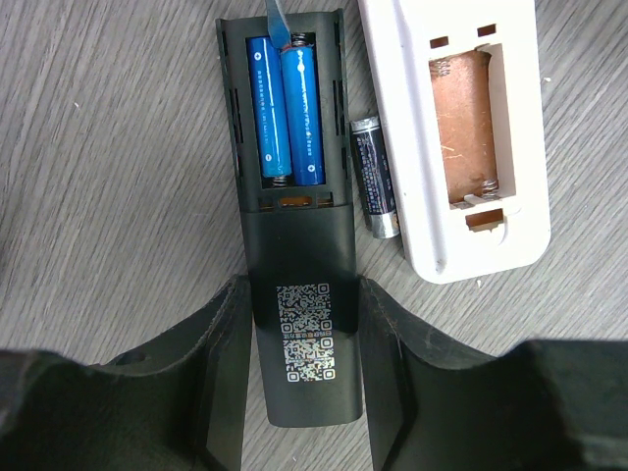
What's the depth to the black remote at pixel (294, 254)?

Approx. 5.2 in.

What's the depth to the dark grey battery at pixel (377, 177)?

Approx. 5.2 in.

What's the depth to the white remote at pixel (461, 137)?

Approx. 5.0 in.

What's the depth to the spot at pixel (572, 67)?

Approx. 5.0 in.

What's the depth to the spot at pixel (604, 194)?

Approx. 5.5 in.

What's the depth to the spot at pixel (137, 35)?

Approx. 4.9 in.

